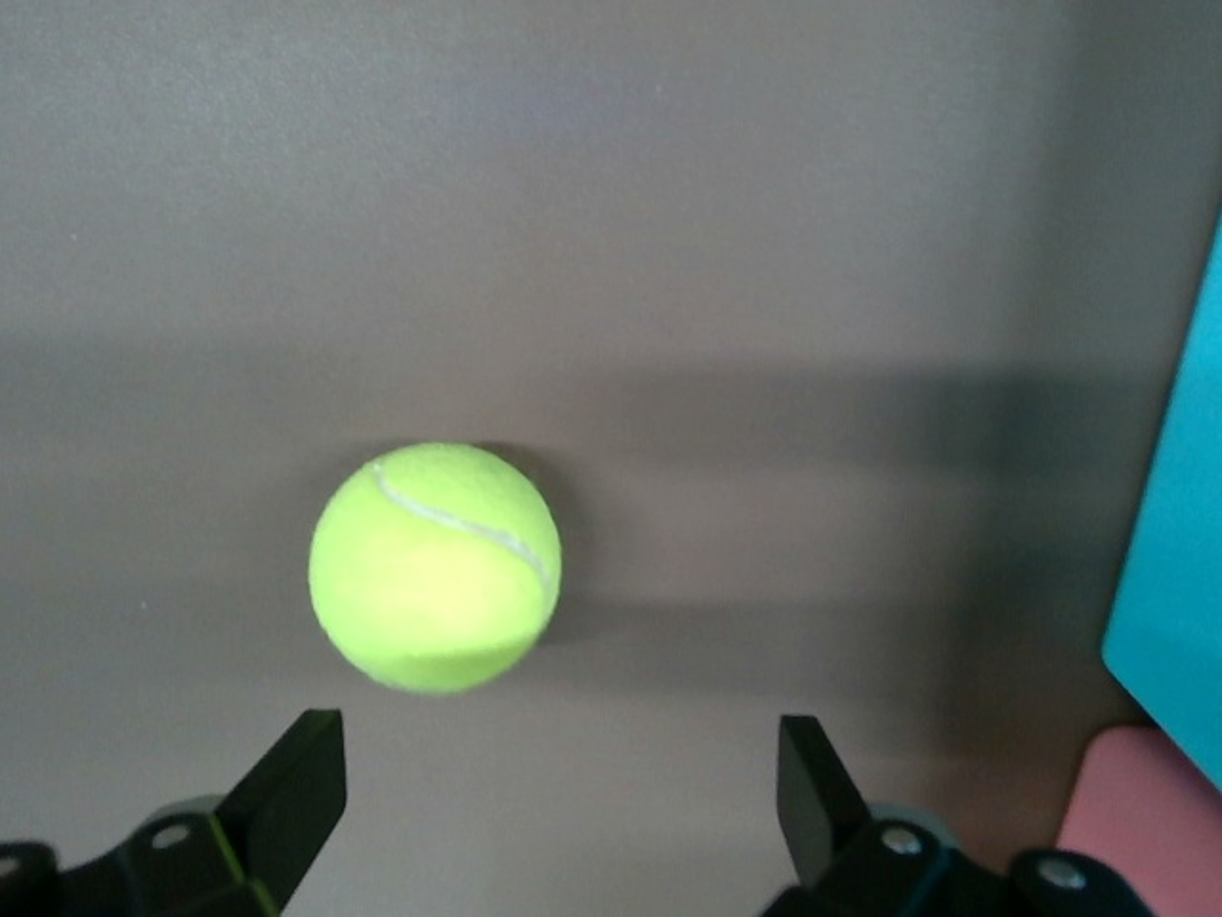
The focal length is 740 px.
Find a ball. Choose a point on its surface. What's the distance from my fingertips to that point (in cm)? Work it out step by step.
Where the fingertips would meet: at (567, 730), depth: about 16.4 cm
Ball: at (434, 549), depth: about 17.4 cm
Ahead = object depth - fingertip depth = 17.4 - 16.4 = 1.0 cm
Right of the fingertips: about -3.2 cm
Down from the fingertips: about -3.9 cm
Straight-line distance = sqrt(ahead^2 + right^2 + down^2) = sqrt(1.0^2 + (-3.2)^2 + (-3.9)^2) = 5.1 cm
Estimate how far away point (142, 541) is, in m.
0.23
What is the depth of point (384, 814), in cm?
26.0
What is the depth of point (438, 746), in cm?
25.2
